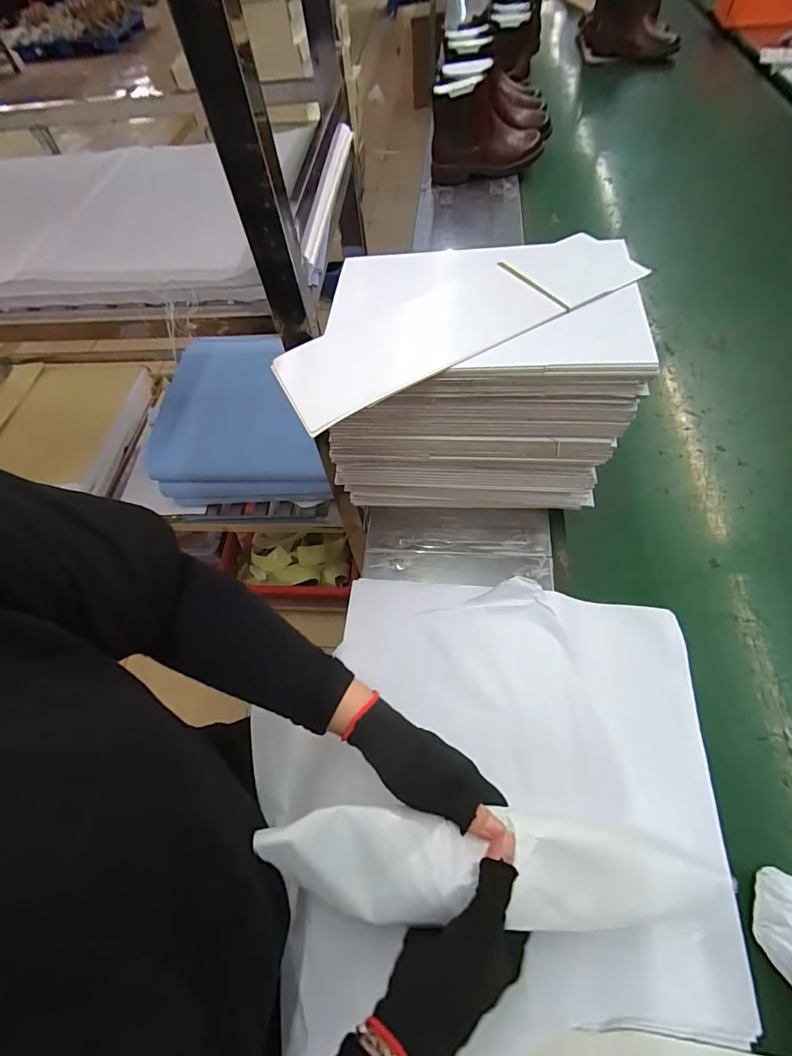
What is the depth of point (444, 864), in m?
0.311
